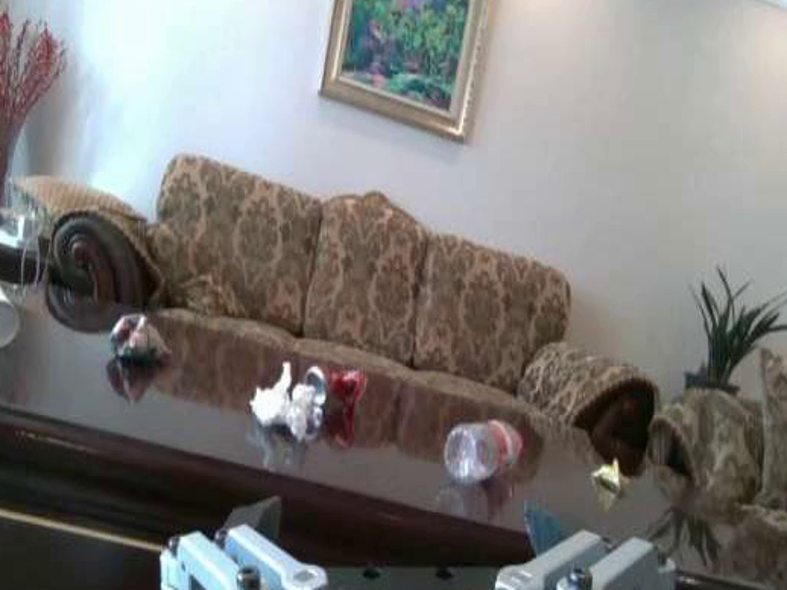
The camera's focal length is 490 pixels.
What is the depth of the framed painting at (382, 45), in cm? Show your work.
Real size ≈ 80.8 cm
Edges: (329, 37), (481, 60)
Apparent size = √((481 - 329)² + (60 - 37)²) = 154 px
Distance = focal length × real size / apparent size = 490 × 80.8 / 154 = 257.1 cm
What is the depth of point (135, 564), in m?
0.599
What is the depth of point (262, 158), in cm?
259.4
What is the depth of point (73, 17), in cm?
246.5
